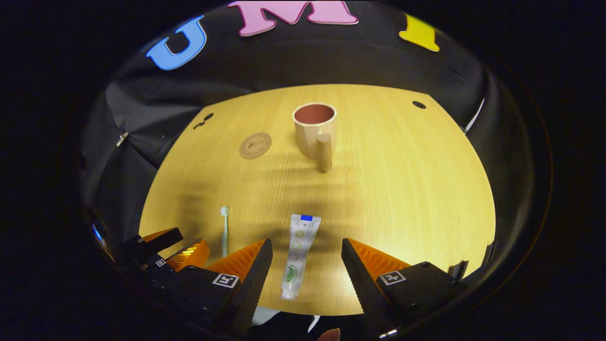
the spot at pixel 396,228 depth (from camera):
20.6 centimetres
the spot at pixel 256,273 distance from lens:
8.2 centimetres
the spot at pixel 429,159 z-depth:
25.9 centimetres
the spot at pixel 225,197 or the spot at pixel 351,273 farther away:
the spot at pixel 225,197
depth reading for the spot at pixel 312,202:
26.2 centimetres
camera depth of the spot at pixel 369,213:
23.1 centimetres
